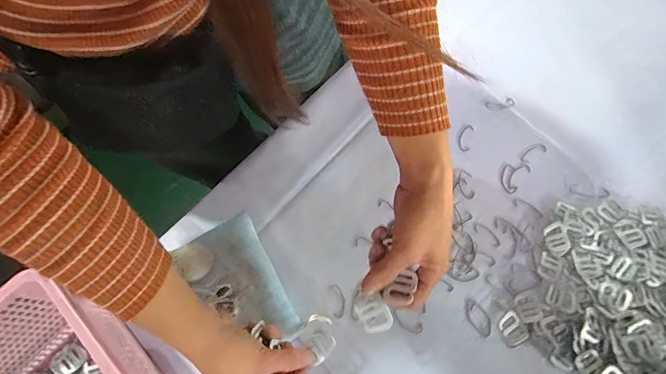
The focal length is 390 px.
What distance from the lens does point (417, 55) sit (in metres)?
0.287

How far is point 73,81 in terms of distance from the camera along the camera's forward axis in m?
0.356

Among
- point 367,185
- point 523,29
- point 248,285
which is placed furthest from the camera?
point 523,29

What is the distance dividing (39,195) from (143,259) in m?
0.084

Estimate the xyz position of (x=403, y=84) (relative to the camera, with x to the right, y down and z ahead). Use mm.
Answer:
(54, -78, 296)

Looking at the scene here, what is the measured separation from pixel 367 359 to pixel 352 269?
0.103 metres

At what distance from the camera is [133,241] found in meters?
0.312

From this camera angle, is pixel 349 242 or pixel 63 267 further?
pixel 349 242

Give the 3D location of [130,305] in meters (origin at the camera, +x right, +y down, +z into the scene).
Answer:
(-0.155, 0.091, 0.297)

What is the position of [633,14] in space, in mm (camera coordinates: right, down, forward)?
(423, -244, 546)

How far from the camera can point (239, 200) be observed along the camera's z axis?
0.517 m

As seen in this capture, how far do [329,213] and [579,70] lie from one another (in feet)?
1.306

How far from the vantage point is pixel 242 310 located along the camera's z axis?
440 mm

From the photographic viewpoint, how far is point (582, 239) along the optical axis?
0.469 meters

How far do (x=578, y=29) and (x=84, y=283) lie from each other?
2.204 feet

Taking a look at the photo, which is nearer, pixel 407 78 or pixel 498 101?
pixel 407 78

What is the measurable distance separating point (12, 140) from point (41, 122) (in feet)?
0.099

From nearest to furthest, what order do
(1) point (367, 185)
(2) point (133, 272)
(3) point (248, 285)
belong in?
(2) point (133, 272)
(3) point (248, 285)
(1) point (367, 185)

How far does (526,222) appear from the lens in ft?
1.586

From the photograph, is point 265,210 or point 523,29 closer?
point 265,210

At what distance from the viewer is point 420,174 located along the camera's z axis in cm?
31.3

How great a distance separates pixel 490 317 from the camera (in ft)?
1.491

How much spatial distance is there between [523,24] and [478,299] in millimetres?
407
